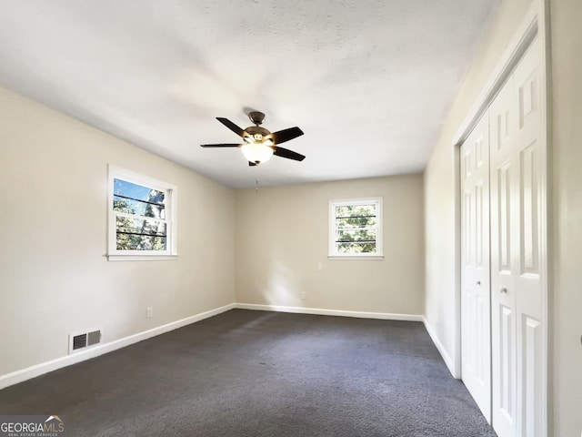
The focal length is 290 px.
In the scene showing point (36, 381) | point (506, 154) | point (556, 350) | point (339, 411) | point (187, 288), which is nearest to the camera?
point (556, 350)

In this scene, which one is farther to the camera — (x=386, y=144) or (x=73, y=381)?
(x=386, y=144)

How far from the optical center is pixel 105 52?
6.58 ft

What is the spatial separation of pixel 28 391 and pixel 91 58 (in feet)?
8.67

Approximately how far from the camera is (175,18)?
171 cm

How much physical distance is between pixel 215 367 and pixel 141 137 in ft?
8.90

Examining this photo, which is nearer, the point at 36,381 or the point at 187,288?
the point at 36,381

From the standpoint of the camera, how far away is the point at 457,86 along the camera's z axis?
238cm

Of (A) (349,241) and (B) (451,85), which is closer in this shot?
(B) (451,85)

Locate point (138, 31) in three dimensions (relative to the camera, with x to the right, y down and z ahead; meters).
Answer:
(-0.94, -1.15, 1.81)

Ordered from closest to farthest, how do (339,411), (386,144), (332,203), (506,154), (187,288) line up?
(506,154) < (339,411) < (386,144) < (187,288) < (332,203)

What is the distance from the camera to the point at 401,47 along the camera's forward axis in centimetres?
194

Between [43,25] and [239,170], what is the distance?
124 inches

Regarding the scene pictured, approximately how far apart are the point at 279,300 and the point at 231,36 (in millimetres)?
4782

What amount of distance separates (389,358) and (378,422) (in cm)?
130

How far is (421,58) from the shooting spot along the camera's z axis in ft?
6.73

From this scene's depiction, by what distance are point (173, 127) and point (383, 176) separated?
3.56 m

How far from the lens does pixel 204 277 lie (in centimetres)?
514

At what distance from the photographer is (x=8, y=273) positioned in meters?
2.49

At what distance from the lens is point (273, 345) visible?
3.63 meters

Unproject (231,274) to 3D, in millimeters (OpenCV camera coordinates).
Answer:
(-1214, 1140, 5992)

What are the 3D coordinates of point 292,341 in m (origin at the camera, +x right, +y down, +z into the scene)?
(0.02, 1.59, 3.78)

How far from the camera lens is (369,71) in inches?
86.6
